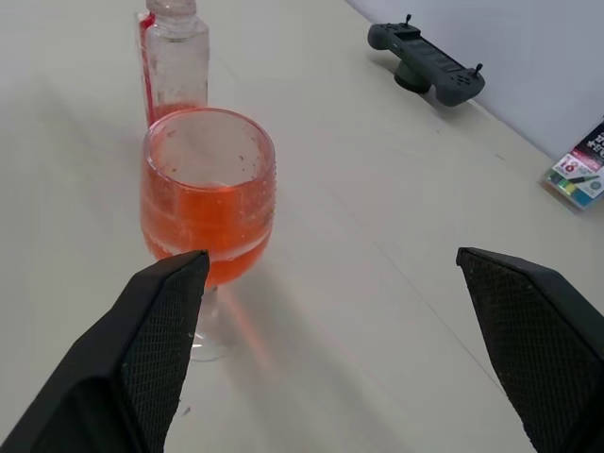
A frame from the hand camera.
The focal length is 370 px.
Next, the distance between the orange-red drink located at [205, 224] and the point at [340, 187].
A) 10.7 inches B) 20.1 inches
A) 10.7 inches
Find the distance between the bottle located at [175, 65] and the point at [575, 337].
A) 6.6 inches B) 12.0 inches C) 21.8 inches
B) 12.0 inches
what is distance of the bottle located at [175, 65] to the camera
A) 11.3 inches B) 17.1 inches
A) 11.3 inches
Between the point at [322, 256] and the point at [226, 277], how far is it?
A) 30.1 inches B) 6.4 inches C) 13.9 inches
B) 6.4 inches
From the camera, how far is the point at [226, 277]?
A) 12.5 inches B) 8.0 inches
B) 8.0 inches
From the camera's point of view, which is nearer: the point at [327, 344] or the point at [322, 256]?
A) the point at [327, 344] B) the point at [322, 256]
A) the point at [327, 344]
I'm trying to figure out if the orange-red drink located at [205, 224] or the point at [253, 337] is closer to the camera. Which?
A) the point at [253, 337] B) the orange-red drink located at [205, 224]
B) the orange-red drink located at [205, 224]
